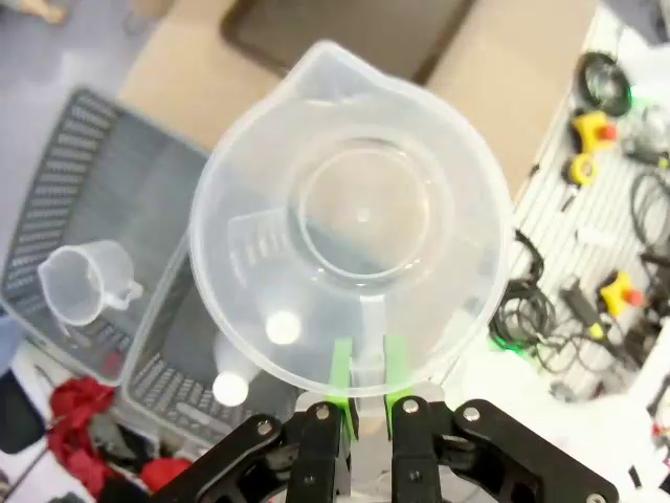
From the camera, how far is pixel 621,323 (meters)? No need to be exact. About 0.76 meters from the camera.
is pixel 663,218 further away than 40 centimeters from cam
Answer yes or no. Yes.
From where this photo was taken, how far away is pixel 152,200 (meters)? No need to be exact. Its depth is about 0.48 meters.
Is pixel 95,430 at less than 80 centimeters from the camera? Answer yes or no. No.
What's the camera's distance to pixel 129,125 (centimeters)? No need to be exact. It's roughly 46 centimeters from the lens.
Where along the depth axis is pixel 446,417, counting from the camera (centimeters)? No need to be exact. 11 centimeters or so.
